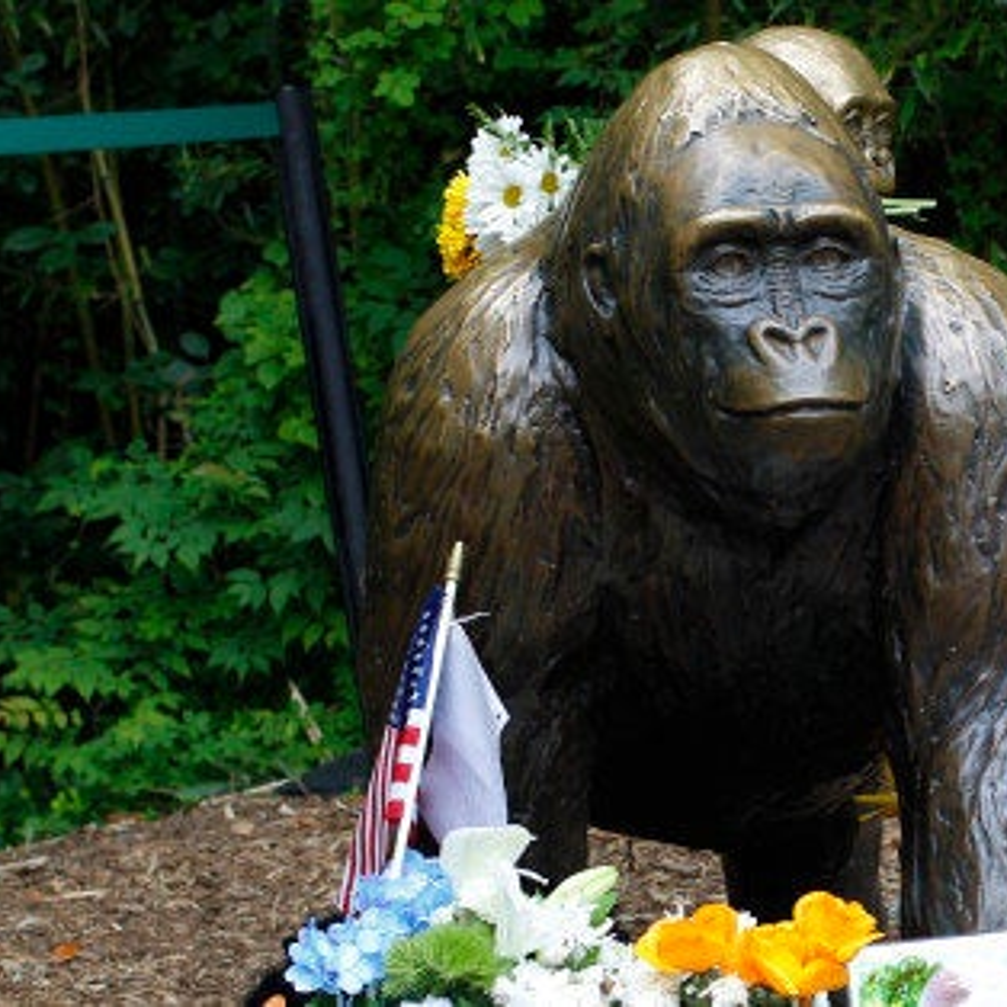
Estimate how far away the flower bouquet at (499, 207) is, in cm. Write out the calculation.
Edges: (522, 119), (442, 272)
True span ≈ 22.8 cm
Span in pixels = sqrt((522 - 442)^2 + (272 - 119)^2) = 173 px
Focal length ≈ 3070 px
Distance = focal length * true span / span in pixels = 3070 * 22.8 / 173 = 404.6 cm
